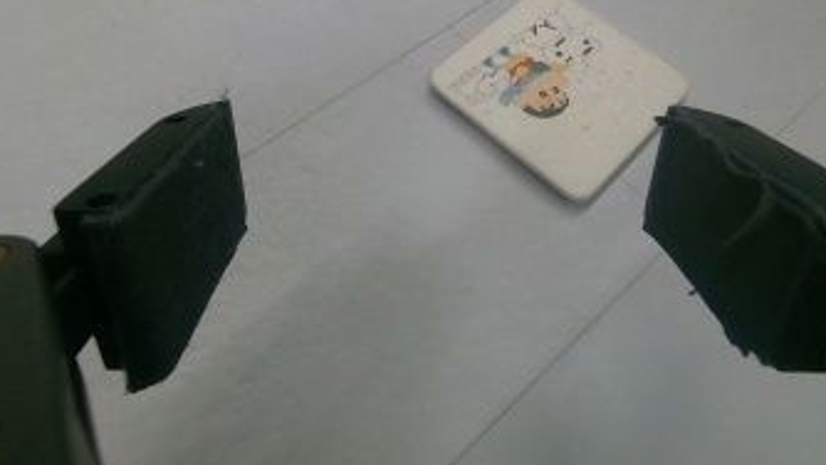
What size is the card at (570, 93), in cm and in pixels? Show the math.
Physical span ~ 5.7 cm
Opposite edges: (487, 27), (638, 147)
Apparent span = sqrt((638 - 487)**2 + (147 - 27)**2) = 193 px
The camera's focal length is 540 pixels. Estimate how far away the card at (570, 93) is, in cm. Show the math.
Depth = focal length * physical span / apparent span = 540 * 5.7 / 193 = 15.9 cm
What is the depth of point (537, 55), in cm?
15.9
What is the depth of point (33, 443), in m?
0.044
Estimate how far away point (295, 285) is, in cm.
12.9
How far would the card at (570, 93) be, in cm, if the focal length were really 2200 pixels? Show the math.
Depth = focal length * physical span / apparent span = 2200 * 5.7 / 193 = 65.0 cm
